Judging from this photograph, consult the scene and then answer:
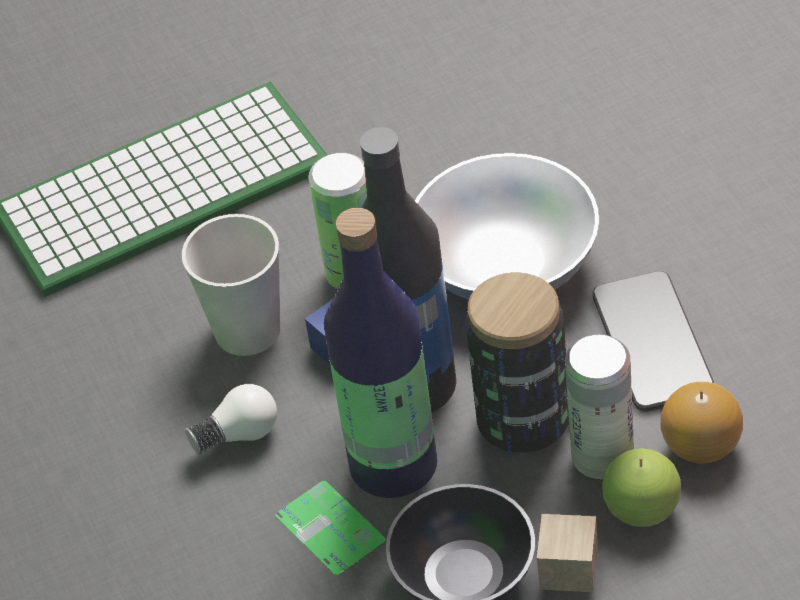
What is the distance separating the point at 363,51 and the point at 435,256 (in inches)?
19.28

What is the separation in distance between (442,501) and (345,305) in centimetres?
20.7

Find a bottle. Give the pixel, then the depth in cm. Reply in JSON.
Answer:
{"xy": [378, 369], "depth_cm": 194.5}

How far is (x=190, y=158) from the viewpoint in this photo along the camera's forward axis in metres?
2.341

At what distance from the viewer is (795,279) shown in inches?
86.23

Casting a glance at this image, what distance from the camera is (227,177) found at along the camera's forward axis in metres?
2.319

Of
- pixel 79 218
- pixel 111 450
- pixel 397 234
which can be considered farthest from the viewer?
pixel 79 218

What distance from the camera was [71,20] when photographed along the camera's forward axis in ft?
8.251

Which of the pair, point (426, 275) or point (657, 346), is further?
point (657, 346)

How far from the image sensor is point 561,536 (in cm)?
197.5

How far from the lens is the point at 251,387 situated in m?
2.107

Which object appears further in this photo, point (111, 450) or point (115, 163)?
point (115, 163)

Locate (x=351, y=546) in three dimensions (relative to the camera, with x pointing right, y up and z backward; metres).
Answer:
(-0.040, -0.205, -2.041)

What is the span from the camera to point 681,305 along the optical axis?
2.173 meters

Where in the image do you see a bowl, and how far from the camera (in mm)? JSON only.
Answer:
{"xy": [460, 544], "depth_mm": 2027}

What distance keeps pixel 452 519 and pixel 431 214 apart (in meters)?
0.333

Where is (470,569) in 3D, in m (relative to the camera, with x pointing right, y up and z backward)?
(0.058, -0.221, -2.010)

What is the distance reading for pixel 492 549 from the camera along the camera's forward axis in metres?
2.021

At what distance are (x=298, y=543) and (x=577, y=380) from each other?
0.913 ft
